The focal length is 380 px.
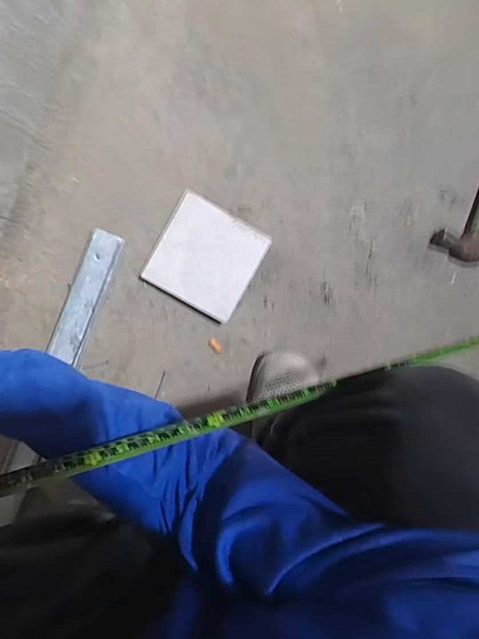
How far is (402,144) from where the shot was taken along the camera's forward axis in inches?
24.28

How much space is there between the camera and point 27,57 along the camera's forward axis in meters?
0.44

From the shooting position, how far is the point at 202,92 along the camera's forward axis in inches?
22.48

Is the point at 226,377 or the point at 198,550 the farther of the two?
the point at 226,377

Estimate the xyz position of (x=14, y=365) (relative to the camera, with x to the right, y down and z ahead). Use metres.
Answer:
(-0.177, 0.036, 0.298)

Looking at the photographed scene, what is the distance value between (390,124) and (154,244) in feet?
1.37

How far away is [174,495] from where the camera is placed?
323mm

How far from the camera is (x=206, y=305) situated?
592 millimetres

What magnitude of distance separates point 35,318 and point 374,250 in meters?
0.56

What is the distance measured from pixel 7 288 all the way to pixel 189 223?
290 mm

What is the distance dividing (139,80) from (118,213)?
0.20 m

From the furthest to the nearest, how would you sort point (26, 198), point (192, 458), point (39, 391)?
point (26, 198), point (192, 458), point (39, 391)

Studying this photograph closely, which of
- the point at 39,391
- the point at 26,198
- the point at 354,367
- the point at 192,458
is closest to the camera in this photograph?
the point at 39,391

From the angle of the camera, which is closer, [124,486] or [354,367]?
[124,486]

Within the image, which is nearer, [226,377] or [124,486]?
[124,486]

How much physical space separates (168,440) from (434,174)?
622 mm

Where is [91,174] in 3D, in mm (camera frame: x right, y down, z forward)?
(-221, -216, 566)

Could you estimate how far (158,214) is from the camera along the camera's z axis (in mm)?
580

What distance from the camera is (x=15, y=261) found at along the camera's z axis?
56.7 cm

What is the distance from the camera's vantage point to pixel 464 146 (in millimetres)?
662

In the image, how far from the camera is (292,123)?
59.6 centimetres

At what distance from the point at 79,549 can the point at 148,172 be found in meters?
0.51

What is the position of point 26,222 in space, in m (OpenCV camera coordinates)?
(-0.315, -0.143, 0.560)
